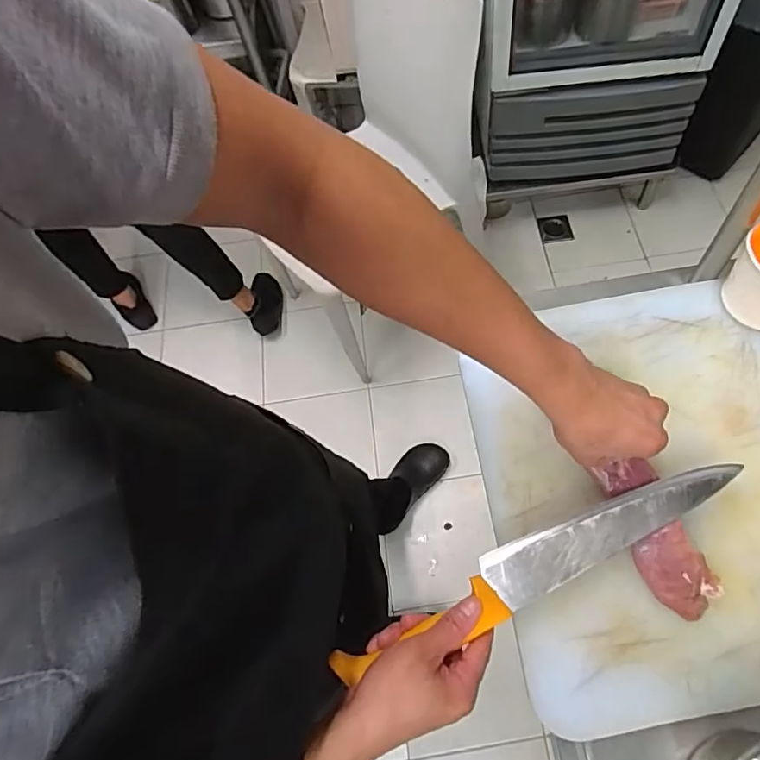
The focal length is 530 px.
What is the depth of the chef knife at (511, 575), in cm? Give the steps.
Edge pixels: (343, 683), (715, 464)
True span across the line of sight ~ 35.3 cm
Apparent span = sqrt((715 - 343)**2 + (683 - 464)**2) = 432 px
Distance = focal length * true span / apparent span = 530 * 35.3 / 432 = 43.3 cm
